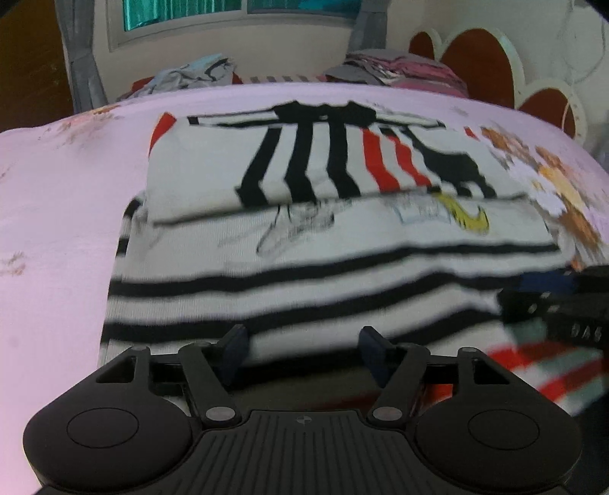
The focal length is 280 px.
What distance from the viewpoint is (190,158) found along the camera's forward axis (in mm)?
260

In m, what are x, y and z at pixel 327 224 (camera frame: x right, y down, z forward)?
(0.015, -0.032, 0.221)

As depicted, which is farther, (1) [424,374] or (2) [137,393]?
(1) [424,374]

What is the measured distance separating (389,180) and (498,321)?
155 millimetres

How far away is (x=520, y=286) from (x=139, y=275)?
300 mm

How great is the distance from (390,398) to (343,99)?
1.604 ft

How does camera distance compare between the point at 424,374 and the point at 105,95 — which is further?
the point at 105,95

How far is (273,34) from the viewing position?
132.5cm

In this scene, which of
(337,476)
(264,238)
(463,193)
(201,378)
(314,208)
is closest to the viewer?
(337,476)

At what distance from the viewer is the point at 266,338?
156 mm

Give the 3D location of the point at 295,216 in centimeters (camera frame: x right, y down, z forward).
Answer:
(-0.9, -3.8, 22.5)

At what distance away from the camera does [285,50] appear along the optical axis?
4.646 ft

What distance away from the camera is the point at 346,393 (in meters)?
0.14

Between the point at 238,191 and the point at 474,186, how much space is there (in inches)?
9.80

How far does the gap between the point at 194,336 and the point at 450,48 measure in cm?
184.4

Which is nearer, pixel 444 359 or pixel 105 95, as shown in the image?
pixel 444 359

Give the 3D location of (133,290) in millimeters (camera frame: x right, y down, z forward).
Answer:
(-117, 17, 165)

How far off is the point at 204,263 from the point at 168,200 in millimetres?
81

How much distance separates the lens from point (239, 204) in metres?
0.22

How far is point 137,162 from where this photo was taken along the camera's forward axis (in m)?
0.28

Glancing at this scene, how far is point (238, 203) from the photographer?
0.714 feet

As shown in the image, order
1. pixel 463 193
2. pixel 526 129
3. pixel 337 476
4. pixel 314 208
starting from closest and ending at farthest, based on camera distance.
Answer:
pixel 337 476 → pixel 314 208 → pixel 463 193 → pixel 526 129

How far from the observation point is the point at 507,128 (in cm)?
48.5
